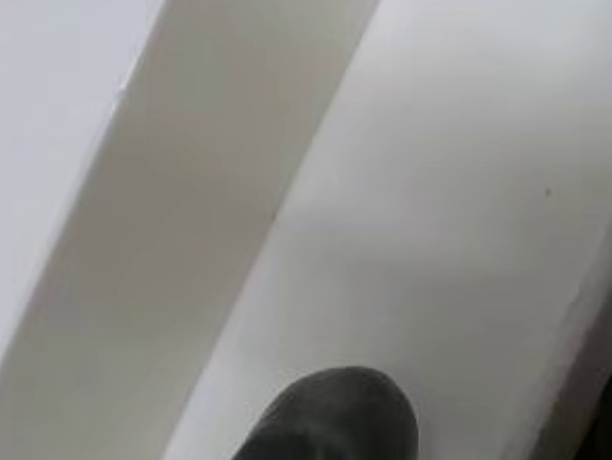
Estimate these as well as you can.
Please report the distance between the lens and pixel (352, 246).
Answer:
12.5 centimeters
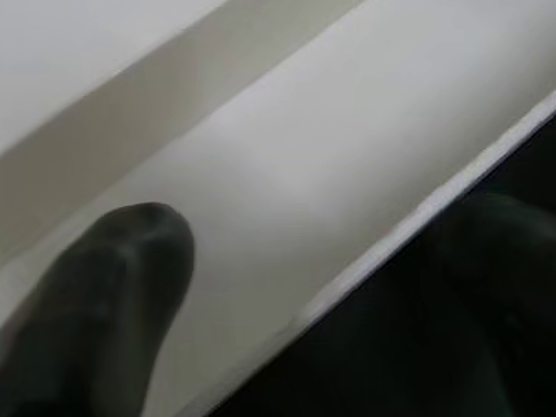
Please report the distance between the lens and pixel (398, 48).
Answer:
14.0 centimeters
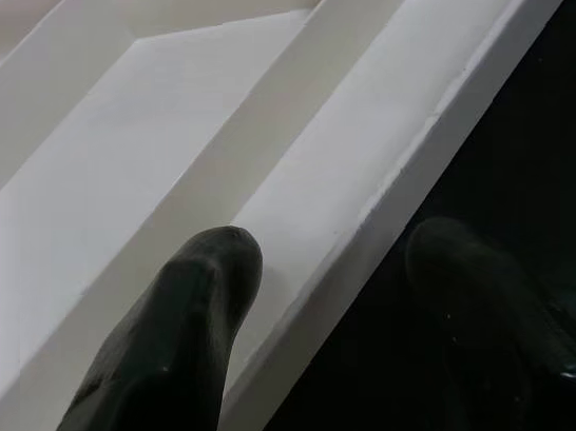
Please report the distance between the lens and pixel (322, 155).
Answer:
14.5 centimeters
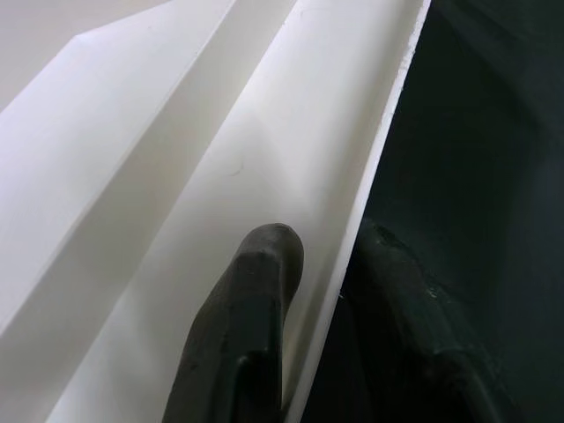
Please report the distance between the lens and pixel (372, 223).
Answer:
8.0 centimeters
